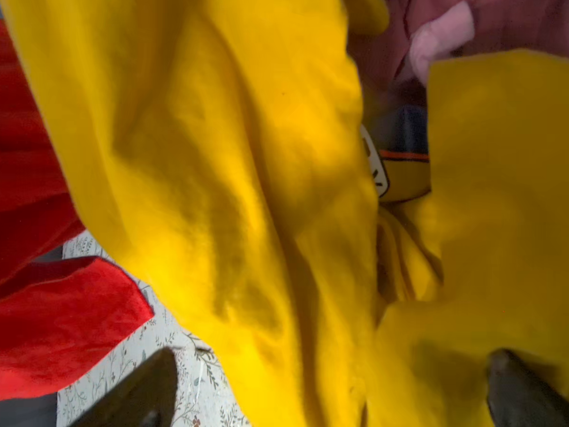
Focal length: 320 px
Q: Tell me how far into the scene the point at (177, 299) sits, measured from the camera.
A: 5.3 inches
Q: Estimate the distance from the camera to the point at (171, 21).
A: 4.4 inches
Q: In this picture, how far from the camera is the point at (160, 45)?
A: 4.4 inches
Q: Compare the point at (357, 371) with the point at (200, 22): which one is closer to the camera?
A: The point at (200, 22)
Q: From the camera's point of view, is the point at (110, 191) more than 3 inches away?
A: Yes
Q: Quick one: depth of the point at (35, 5)?
A: 4.1 inches
Q: Find the distance between the point at (35, 5) and the point at (200, 22).
A: 1.8 inches
